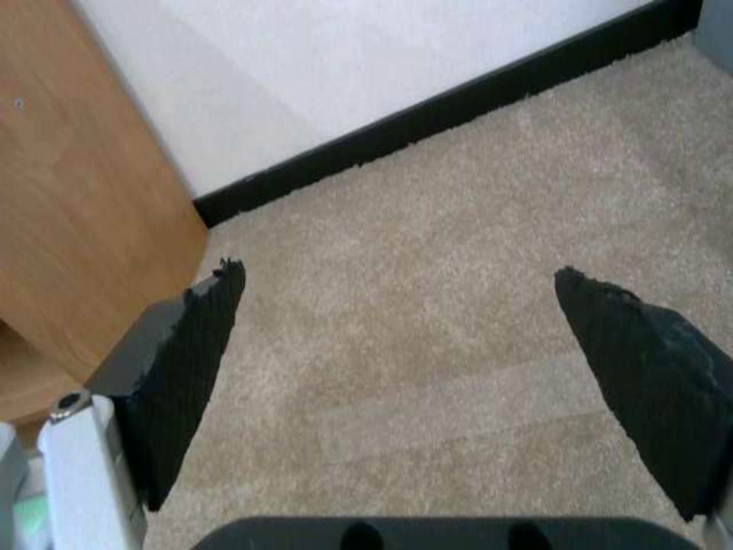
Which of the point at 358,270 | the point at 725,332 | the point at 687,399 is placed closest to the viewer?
the point at 687,399

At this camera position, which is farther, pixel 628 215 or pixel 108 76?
pixel 108 76

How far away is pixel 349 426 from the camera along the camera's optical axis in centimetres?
39.0

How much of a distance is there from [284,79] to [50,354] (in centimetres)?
41.2

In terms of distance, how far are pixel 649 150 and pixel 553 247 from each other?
166 millimetres

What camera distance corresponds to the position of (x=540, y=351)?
36.3 cm

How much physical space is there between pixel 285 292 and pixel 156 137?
1.056 feet

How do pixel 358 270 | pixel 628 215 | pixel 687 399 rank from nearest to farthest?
pixel 687 399
pixel 628 215
pixel 358 270

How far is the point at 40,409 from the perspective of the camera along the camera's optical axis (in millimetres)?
479

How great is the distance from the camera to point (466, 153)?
1.900ft

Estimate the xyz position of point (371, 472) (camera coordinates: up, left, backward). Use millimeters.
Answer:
(-140, -4, -355)

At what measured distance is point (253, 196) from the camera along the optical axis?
698 mm

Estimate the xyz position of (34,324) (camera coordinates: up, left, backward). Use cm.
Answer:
(-3.9, 36.7, -40.6)

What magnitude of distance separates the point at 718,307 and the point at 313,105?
0.544 meters

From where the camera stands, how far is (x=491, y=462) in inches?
12.72

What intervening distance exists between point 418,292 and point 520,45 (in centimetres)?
34.5

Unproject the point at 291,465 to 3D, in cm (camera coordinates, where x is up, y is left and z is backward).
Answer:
(-14.9, 8.0, -38.9)

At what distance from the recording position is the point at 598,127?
0.508 metres

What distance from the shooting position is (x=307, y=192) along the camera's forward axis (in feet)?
2.218

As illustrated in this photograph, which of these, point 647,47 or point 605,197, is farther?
point 647,47

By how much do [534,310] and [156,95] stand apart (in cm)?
60.5

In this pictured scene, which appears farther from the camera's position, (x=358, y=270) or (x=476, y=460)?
(x=358, y=270)

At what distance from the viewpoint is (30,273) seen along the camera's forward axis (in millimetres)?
410
